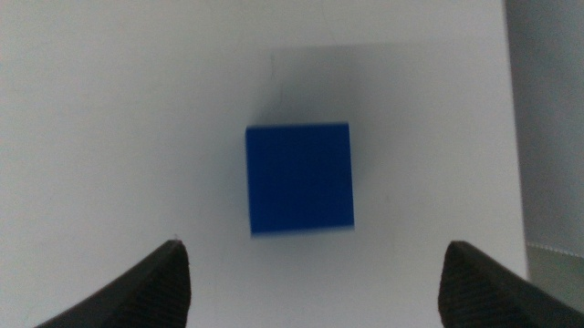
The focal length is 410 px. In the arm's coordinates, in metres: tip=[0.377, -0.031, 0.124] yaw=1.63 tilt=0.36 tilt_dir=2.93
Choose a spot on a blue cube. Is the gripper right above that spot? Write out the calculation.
Blue cube: at (299, 179)
Going straight down, the gripper lands at: (286, 222)
Offset right in the picture ≈ 0.006 m
Offset up in the picture ≈ 0.023 m
Picture right, in the arm's axes = (cos(yaw), sin(yaw)) = (cos(1.63), sin(1.63)) = (-0.059, 0.998)
Picture up, in the arm's axes = (-sin(yaw), cos(yaw)) = (-0.998, -0.059)
Move = offset right × picture right + offset up × picture up = 0.006 × (-0.059, 0.998) + 0.023 × (-0.998, -0.059) = (-0.023, 0.005) m
Goal = tip + move = (0.377, -0.031) + (-0.023, 0.005) = (0.354, -0.026) m
Length of the move = √((-0.023)² + 0.005²) = 0.024 m
Lined up (within 0.02 m)? 0.024 ≥ 0.02, so no
